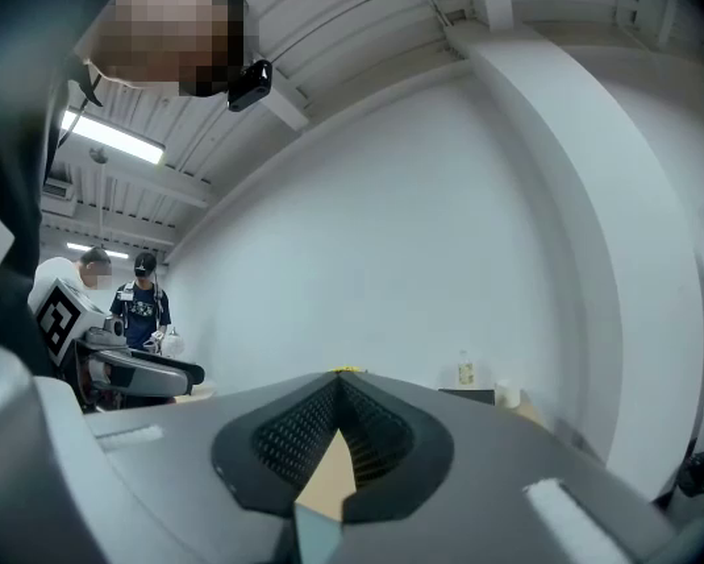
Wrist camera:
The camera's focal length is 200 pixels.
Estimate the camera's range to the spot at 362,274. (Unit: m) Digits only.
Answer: 1.093
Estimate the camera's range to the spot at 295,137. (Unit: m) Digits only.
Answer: 1.371
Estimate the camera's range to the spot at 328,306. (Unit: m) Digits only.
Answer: 1.180
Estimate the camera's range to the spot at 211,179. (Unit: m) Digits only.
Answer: 1.960
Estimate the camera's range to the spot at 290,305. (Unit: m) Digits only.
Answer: 1.331
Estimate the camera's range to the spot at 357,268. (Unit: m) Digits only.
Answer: 1.113
